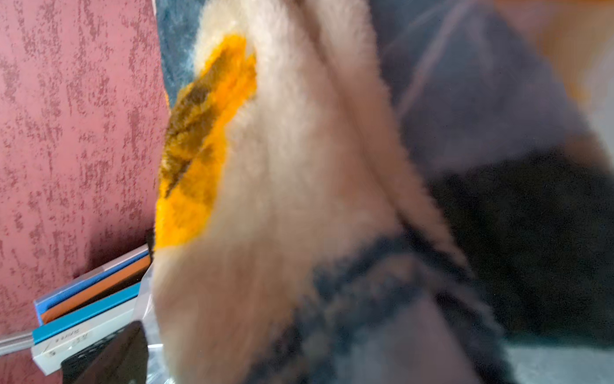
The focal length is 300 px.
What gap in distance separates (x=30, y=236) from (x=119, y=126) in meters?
0.33

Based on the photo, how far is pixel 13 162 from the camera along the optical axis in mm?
483

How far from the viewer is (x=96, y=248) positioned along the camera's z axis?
28.54 inches

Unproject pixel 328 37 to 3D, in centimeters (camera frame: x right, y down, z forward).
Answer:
(0.6, -4.8, 9.7)

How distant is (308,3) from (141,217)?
790 mm

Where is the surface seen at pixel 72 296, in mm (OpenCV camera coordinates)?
(-484, 201, 558)

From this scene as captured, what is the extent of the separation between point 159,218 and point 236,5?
0.284 feet

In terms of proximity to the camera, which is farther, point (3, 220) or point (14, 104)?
point (3, 220)

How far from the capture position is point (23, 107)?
439 millimetres

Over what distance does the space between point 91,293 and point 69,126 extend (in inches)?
12.94

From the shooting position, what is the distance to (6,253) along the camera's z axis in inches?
23.21

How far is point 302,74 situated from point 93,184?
2.308 feet

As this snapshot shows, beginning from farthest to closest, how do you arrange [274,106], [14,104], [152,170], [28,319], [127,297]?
1. [28,319]
2. [152,170]
3. [127,297]
4. [14,104]
5. [274,106]

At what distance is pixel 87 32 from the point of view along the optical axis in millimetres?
429

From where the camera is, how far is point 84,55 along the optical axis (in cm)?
44.6

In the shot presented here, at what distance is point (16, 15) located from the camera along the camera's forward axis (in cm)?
36.6

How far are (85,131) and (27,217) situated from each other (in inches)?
9.39

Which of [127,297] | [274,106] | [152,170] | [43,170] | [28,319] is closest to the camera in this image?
[274,106]

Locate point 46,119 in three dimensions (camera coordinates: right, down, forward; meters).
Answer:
(-0.477, -0.123, 0.471)

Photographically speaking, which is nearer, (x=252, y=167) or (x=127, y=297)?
(x=252, y=167)

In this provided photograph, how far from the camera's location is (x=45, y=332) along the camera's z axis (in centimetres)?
49.7

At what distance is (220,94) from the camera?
4.33 inches
